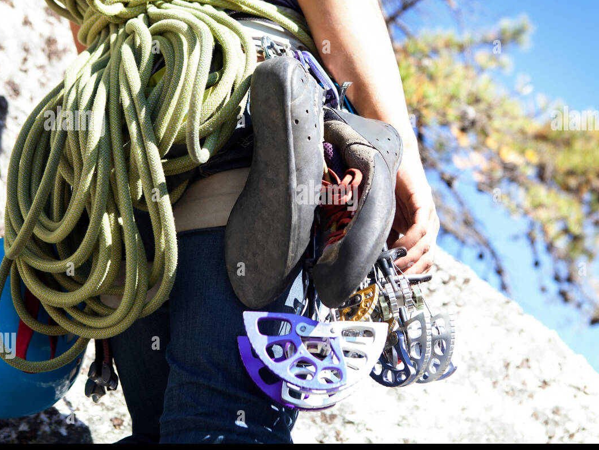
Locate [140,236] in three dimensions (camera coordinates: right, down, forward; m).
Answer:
(-0.25, 0.02, 1.05)

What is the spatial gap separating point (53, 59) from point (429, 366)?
1.86m

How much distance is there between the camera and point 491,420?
2032 millimetres

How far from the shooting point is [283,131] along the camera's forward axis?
91 centimetres

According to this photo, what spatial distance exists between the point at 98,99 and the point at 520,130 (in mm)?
3629

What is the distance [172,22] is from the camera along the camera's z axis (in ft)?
3.49

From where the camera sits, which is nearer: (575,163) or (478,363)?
(478,363)

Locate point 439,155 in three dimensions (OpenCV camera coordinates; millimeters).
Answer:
(839, -414, 3872)

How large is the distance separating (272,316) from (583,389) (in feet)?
5.23

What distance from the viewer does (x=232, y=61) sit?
102cm

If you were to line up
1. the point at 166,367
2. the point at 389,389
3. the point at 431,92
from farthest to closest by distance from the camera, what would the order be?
the point at 431,92
the point at 389,389
the point at 166,367

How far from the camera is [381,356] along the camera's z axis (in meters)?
1.15

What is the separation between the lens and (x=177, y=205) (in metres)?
1.06

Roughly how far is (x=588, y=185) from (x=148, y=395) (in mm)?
3791

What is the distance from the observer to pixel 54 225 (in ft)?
3.52

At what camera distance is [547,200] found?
159 inches

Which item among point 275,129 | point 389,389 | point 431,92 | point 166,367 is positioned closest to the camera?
point 275,129

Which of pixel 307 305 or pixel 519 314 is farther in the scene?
pixel 519 314

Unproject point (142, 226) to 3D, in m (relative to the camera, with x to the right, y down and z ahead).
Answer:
(-0.26, 0.00, 1.10)

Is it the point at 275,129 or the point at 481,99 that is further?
the point at 481,99

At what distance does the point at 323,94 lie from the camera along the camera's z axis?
111 cm

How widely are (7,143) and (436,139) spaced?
97.9 inches

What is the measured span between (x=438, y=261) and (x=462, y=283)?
0.44 ft
